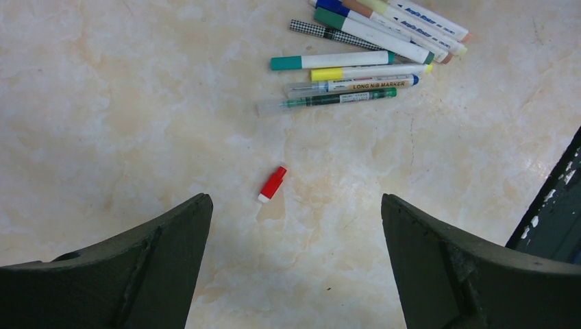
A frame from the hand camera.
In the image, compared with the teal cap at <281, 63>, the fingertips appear lower.
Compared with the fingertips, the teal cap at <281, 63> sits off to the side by 1.4 cm left.
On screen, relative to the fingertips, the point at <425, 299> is lower.
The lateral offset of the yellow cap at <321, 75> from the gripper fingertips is 2.6 cm right.
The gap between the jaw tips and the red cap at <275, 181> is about 15.1 cm.
